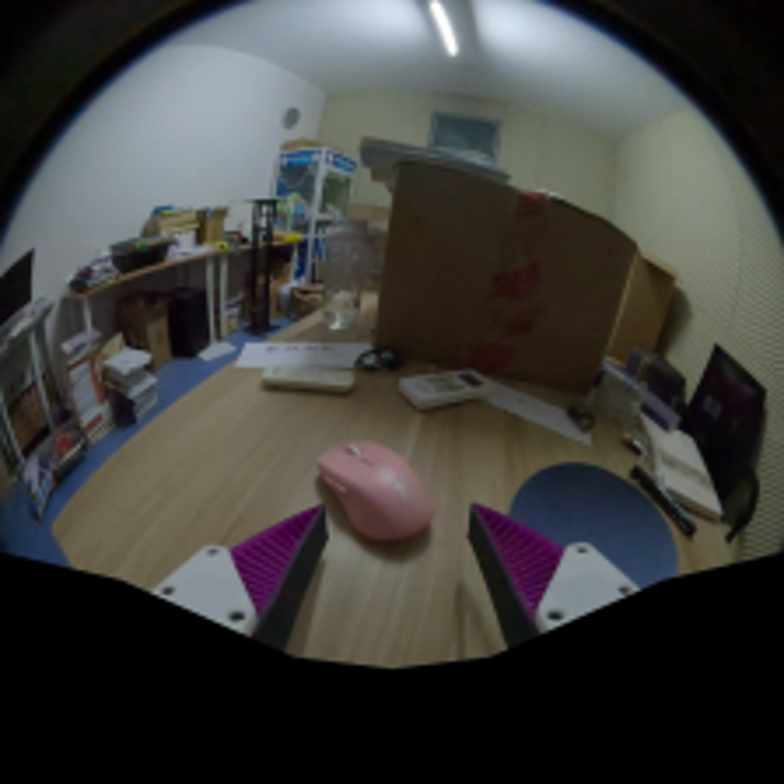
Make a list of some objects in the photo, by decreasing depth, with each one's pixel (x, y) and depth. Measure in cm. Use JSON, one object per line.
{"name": "large cardboard box", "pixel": [358, 211], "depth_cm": 288.6}
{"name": "metal storage rack", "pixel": [313, 187], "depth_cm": 265.8}
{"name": "white paper sheet", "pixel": [215, 351], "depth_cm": 196.3}
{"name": "black computer tower", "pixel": [187, 309], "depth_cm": 166.7}
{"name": "large cardboard box", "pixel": [141, 316], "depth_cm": 140.9}
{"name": "clear plastic bottle", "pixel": [348, 239], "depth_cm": 49.5}
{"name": "white paper sheet", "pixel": [253, 355], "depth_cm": 43.9}
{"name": "white paper sheet", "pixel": [502, 397], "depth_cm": 43.4}
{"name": "large cardboard box", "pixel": [495, 278], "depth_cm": 41.5}
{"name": "white calculator", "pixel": [449, 386], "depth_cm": 39.9}
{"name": "white calculator", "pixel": [320, 379], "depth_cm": 37.7}
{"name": "blue round mouse pad", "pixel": [575, 502], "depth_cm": 25.3}
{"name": "pink computer mouse", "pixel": [379, 491], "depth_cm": 21.0}

